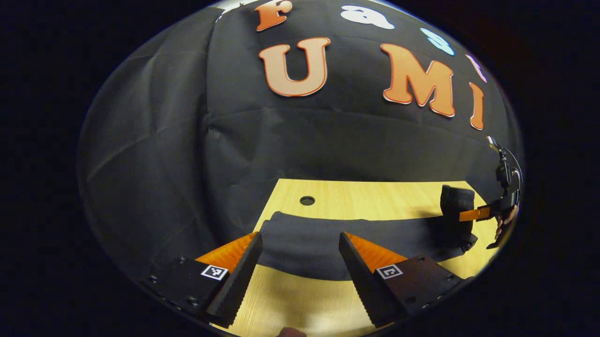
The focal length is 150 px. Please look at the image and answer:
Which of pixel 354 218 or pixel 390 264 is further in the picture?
pixel 354 218

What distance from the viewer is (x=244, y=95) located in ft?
1.813

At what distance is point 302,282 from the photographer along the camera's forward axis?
24.6 cm

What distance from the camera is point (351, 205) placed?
493mm

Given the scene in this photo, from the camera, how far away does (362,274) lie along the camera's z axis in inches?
2.86

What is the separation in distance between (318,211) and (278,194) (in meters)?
0.191

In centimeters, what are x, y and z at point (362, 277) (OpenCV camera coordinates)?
(4.3, 8.3, 7.1)

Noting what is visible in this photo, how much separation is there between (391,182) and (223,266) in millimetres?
723

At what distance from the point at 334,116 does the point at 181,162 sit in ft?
2.094

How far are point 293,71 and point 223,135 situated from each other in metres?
0.450

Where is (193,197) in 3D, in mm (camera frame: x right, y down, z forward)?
(-463, 133, 535)

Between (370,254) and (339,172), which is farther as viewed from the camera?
(339,172)

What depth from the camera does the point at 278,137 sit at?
0.664 meters

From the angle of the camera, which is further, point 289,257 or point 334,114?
point 334,114

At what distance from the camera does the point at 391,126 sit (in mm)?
479

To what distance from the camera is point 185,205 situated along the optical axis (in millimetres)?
488

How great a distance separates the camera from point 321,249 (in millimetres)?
331

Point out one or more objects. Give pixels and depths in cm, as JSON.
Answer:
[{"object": "cuffs", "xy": [281, 234], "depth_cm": 38.2}]
